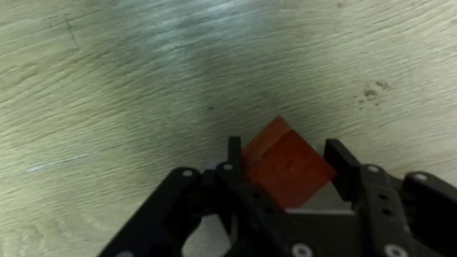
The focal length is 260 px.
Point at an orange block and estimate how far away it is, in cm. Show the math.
Location: (291, 164)
Edges: (254, 137), (313, 195)
Span in pixels = sqrt((313 - 254)^2 + (195 - 137)^2) = 83 px
Actual span: about 4.9 cm
Distance = focal length * actual span / span in pixels = 260 * 4.9 / 83 = 15.3 cm
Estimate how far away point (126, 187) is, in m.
0.192
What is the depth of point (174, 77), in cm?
17.7
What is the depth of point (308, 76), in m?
0.181
